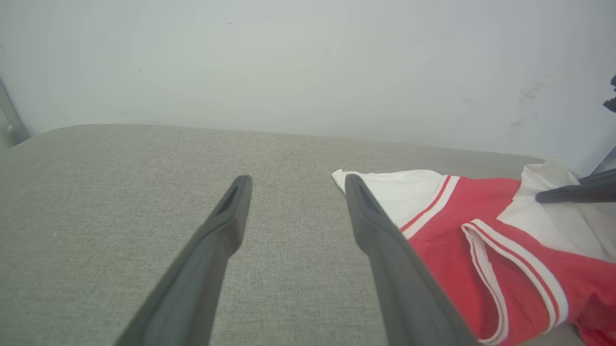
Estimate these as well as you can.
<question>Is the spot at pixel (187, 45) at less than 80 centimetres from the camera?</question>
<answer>yep</answer>
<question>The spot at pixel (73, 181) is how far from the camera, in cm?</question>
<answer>25.4 centimetres</answer>
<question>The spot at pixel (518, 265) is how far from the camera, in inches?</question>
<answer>7.3 inches</answer>
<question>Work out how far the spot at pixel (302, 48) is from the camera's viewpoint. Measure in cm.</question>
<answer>53.9 centimetres</answer>
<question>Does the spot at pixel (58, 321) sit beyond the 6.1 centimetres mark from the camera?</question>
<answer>yep</answer>
